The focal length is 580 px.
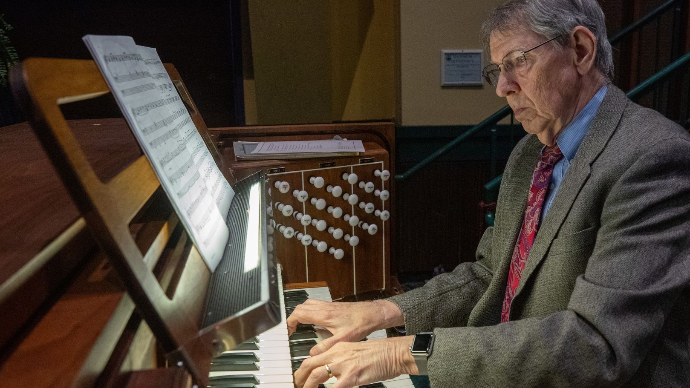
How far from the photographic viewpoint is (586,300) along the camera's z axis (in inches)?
42.0

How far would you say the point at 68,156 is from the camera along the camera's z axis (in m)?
0.63

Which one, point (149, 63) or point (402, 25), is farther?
point (402, 25)

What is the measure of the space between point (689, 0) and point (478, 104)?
186 centimetres

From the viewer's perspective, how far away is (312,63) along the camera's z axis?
167 inches

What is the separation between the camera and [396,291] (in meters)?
2.44

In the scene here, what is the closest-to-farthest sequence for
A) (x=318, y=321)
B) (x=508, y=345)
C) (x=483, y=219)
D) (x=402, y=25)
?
(x=508, y=345), (x=318, y=321), (x=483, y=219), (x=402, y=25)

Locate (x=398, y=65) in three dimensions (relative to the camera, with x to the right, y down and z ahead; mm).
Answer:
(362, -871, 3968)

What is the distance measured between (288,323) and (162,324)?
67 centimetres

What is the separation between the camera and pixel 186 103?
1.57 metres

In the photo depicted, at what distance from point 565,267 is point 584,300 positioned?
6.6 inches

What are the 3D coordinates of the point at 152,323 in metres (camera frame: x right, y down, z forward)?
(-0.24, 0.16, 0.71)

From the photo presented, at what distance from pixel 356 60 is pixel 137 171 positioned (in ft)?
11.8

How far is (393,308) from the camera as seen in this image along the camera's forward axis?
1462 millimetres

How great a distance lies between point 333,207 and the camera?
2270 mm

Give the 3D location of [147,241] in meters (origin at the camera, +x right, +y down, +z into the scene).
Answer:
(-0.33, 0.08, 0.98)

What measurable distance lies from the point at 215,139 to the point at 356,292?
834 millimetres

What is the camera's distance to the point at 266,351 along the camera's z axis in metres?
1.24

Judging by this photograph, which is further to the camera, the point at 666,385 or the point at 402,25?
the point at 402,25

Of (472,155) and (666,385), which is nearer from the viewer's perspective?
(666,385)

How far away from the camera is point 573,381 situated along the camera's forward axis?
103cm

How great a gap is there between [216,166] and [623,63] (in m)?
4.00

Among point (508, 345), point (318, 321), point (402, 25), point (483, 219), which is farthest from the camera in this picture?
point (402, 25)
